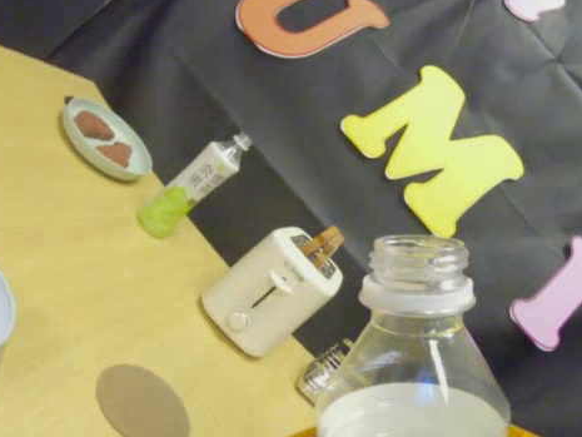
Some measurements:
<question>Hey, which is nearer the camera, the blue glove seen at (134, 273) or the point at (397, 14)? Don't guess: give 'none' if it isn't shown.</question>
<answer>none</answer>
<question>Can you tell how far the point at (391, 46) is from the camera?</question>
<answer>80.3 cm</answer>
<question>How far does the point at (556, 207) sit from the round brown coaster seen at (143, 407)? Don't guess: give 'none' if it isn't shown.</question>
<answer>87.5 cm</answer>
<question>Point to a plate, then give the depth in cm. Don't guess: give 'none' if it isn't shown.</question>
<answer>(107, 138), 65.4 cm</answer>
